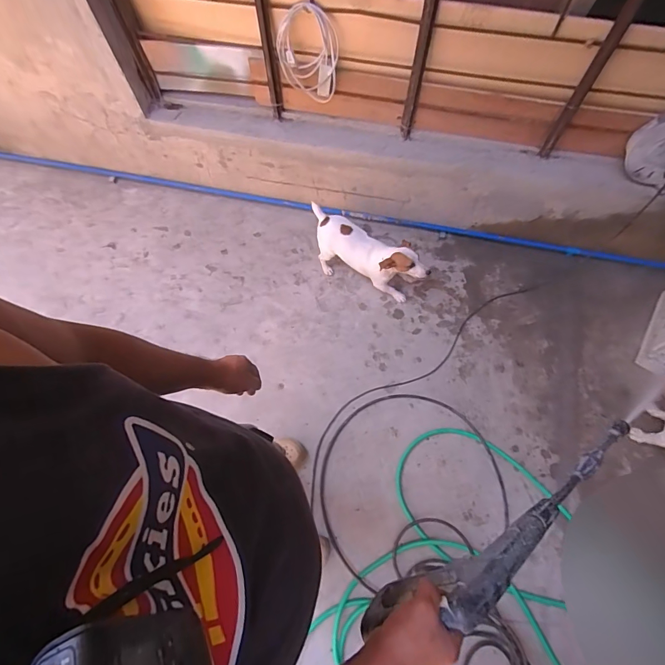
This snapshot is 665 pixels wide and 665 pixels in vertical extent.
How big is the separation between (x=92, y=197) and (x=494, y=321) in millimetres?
1980

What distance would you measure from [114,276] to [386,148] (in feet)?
4.278

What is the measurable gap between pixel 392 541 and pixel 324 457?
35.4 centimetres

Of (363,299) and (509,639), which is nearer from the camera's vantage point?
(509,639)

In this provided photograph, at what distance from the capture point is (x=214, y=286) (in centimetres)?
174.0

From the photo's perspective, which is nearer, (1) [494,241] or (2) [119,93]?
(2) [119,93]

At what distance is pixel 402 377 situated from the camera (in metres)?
1.544

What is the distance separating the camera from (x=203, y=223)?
1.873m

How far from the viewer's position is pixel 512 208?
5.242 ft

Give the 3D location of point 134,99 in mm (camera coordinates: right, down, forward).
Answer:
(-760, -895, 1504)

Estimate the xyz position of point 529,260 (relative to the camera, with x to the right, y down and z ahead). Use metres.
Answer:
(0.864, -0.317, 1.720)

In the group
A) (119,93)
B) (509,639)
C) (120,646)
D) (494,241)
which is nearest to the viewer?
(120,646)

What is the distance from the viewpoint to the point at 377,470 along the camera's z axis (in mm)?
1409

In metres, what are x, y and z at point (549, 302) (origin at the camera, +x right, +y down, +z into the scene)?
(0.911, -0.127, 1.645)

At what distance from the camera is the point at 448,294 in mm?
1696

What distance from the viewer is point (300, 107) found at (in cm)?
153.5

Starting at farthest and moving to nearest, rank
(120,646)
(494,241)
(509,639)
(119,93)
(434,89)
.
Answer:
(494,241), (119,93), (434,89), (509,639), (120,646)

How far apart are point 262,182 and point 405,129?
670 mm

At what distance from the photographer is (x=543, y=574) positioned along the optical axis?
126.5cm

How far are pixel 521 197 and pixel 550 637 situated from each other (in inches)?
58.76

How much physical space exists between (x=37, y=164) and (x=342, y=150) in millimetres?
1573

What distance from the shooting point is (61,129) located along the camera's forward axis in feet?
5.697

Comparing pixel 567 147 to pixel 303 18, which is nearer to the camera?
pixel 303 18
